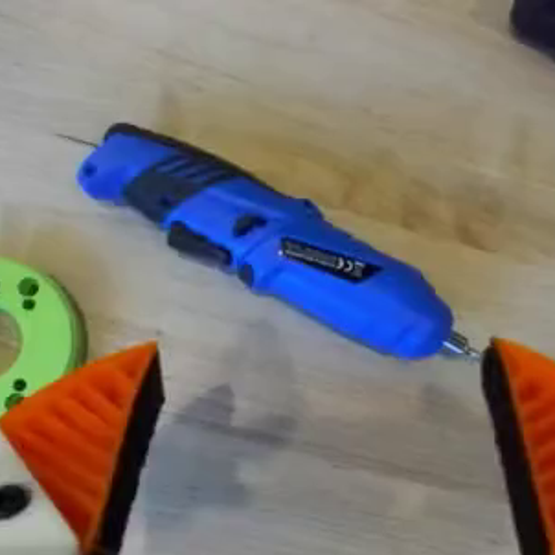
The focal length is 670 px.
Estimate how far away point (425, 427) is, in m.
0.367
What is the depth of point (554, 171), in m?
0.406
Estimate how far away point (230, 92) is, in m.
0.390
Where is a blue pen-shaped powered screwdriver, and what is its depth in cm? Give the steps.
Position in the image: (239, 226)
Opposite edges: (263, 293), (308, 202)
Size in the image = √((308 − 263)² + (293 − 202)²) = 102 px
True size ≈ 5.3 cm
Distance = focal length × true size / size in the image = 670 × 5.3 / 102 = 34.8 cm
